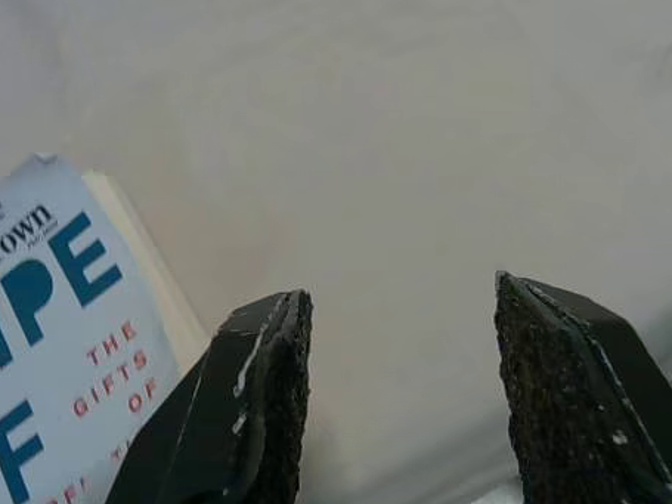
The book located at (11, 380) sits 27 centimetres from the camera.
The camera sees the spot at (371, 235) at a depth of 30 centimetres.
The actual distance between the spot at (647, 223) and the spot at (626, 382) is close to 27 centimetres.
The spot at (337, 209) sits 31 centimetres from the camera.
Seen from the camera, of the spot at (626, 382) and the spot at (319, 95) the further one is the spot at (319, 95).
